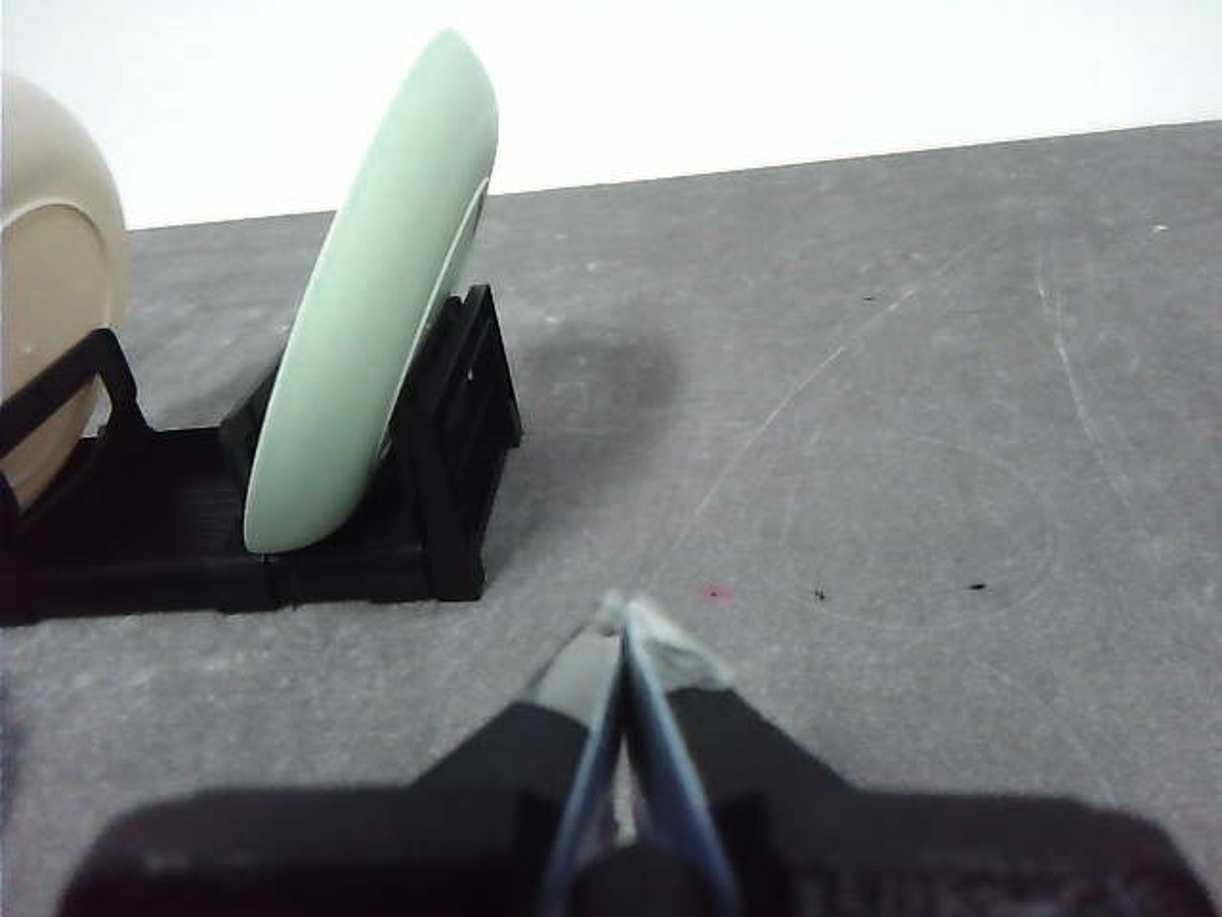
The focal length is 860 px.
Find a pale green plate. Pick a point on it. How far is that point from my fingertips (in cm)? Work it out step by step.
Where the fingertips would meet: pixel (625, 622), depth ≈ 13.4 cm
Pale green plate: pixel (401, 234), depth ≈ 23.6 cm
Forward = object depth - fingertip depth = 23.6 - 13.4 = 10.2 cm
Right of the fingertips ≈ -6.1 cm
Down from the fingertips ≈ -8.7 cm
Straight-line distance = sqrt(forward^2 + right^2 + down^2) = sqrt(10.2^2 + (-6.1)^2 + (-8.7)^2) = 14.7 cm
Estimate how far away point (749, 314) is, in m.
0.493
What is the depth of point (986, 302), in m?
0.468
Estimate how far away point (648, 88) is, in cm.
69.5
